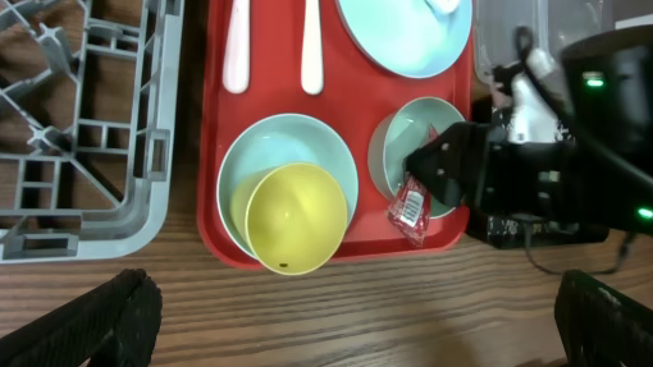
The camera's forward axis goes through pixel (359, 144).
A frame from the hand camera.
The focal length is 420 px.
<question>Identify the cup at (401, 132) and give its position relative to the camera as x, y, z in inches, using the axes x right, y forward, z up.</question>
<answer>(1.8, 17.1, 0.5)</answer>
